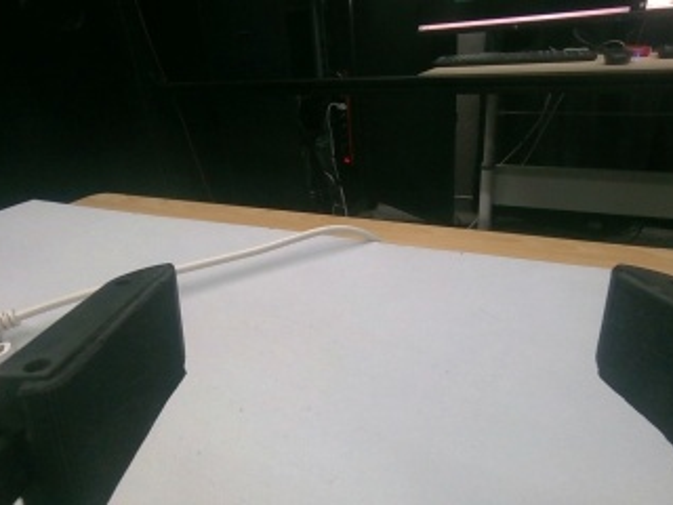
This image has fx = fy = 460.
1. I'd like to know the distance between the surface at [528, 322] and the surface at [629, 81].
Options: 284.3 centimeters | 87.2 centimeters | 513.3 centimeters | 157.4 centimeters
87.2 centimeters
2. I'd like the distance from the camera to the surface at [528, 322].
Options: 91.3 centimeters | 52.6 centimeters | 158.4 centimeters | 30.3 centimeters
30.3 centimeters
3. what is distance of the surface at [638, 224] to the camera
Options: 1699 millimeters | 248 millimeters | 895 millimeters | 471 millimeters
1699 millimeters
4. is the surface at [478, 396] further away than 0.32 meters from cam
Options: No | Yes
No
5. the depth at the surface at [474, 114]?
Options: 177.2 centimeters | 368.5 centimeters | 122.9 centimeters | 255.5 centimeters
177.2 centimeters
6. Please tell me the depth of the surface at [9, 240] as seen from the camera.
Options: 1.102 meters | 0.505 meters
0.505 meters
